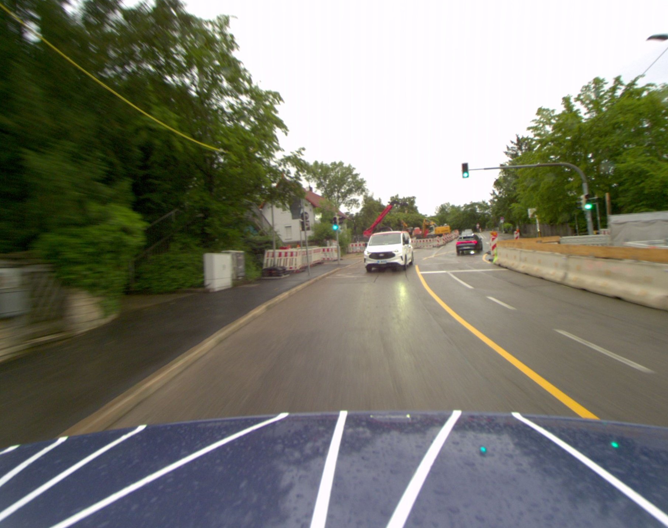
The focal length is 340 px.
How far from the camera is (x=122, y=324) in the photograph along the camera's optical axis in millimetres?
7281

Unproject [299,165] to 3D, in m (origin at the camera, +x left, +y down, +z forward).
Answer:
(1.35, -3.90, 13.14)

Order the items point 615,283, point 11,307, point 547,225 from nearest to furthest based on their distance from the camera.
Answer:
point 11,307
point 615,283
point 547,225

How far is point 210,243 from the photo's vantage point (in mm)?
13168

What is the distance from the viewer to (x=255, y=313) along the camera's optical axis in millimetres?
7585

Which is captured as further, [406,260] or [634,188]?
[634,188]

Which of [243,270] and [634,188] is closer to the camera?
[243,270]

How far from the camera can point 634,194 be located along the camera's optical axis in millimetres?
19026

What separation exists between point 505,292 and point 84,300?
9.36 meters

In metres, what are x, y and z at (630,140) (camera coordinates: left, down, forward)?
(-17.89, -7.42, 19.25)

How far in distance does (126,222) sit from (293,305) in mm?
4292

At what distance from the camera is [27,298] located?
5391mm

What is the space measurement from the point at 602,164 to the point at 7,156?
29741 millimetres

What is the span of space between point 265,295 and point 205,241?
14.4ft

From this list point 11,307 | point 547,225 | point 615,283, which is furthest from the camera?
point 547,225

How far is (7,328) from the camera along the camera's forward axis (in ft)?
15.5

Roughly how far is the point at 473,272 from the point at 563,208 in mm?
16328

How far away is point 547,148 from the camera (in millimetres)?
21768

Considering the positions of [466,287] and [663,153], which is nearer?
[466,287]

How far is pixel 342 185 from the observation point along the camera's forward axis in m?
64.1

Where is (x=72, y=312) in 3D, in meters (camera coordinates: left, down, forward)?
(4.49, 0.81, 6.02)

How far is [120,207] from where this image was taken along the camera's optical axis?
316 inches

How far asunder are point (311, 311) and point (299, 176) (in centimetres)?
810
